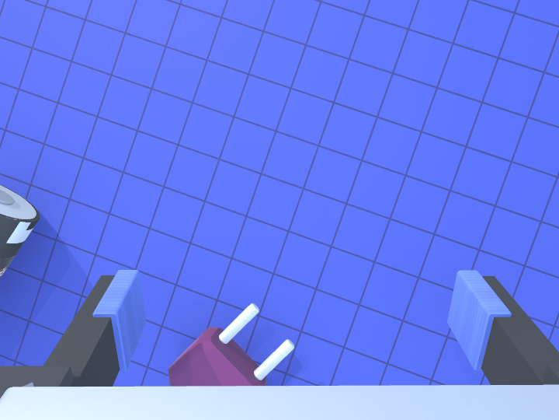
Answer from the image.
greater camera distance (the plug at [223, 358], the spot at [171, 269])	The spot at [171, 269]
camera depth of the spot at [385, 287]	17.7 cm
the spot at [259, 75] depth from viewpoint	18.1 cm
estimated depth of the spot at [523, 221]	17.3 cm
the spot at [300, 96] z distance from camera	17.9 cm
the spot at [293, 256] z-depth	18.0 cm
